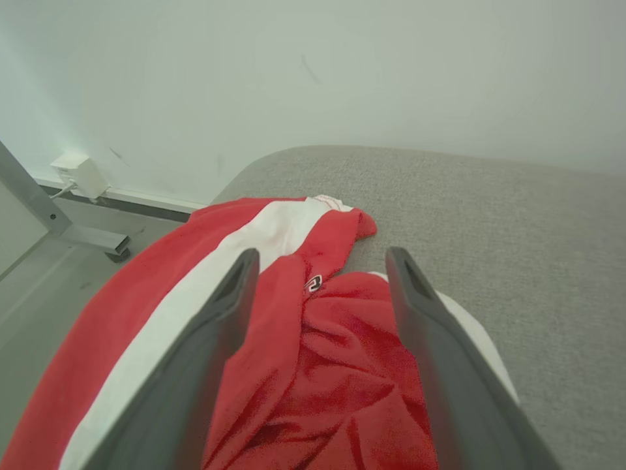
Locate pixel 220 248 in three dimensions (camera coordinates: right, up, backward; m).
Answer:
(-0.054, -0.008, -0.186)

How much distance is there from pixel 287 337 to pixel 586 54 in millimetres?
396

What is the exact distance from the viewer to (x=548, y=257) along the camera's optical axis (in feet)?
0.604

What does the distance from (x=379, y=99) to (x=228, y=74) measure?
0.207 meters

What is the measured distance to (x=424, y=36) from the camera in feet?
1.109

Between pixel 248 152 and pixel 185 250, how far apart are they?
348 millimetres

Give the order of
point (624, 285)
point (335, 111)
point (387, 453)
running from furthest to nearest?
point (335, 111) → point (624, 285) → point (387, 453)

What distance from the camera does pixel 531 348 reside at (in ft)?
0.476

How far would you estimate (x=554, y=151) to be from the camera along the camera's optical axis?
14.42 inches

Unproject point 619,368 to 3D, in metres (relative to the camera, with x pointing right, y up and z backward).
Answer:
(0.140, -0.061, -0.132)

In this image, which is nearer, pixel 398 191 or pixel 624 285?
pixel 624 285

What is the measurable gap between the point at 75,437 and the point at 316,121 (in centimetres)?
41.0

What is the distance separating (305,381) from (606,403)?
12.9 centimetres

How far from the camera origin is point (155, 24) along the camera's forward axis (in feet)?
1.393

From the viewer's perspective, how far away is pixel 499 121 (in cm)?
36.6

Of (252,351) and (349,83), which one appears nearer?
(252,351)

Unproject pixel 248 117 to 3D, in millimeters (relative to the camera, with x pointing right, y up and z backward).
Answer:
(-95, 172, -470)

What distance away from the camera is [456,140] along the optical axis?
0.396 metres

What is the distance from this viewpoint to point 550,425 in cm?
12.1

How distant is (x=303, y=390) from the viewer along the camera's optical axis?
12.6cm

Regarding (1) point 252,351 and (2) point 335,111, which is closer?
(1) point 252,351

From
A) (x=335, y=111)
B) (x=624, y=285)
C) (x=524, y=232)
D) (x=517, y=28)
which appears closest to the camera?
(x=624, y=285)

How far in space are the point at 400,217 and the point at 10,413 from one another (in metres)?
0.702
